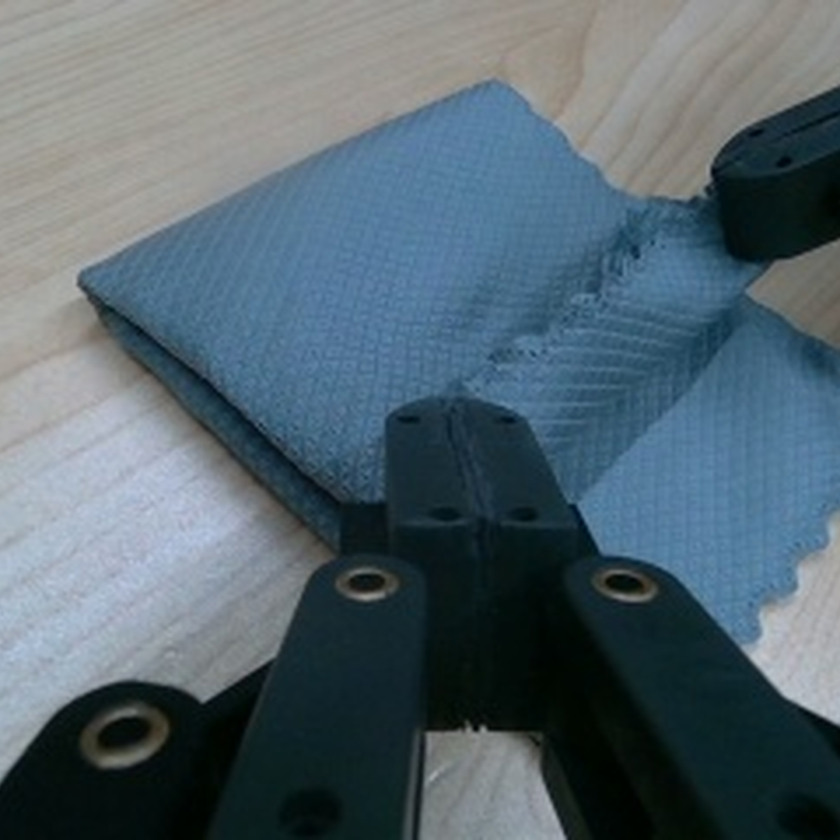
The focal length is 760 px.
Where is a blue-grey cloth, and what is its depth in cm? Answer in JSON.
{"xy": [439, 264], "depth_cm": 14.0}
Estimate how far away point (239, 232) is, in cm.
13.1
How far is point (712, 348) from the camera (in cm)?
16.5
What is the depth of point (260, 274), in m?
0.125
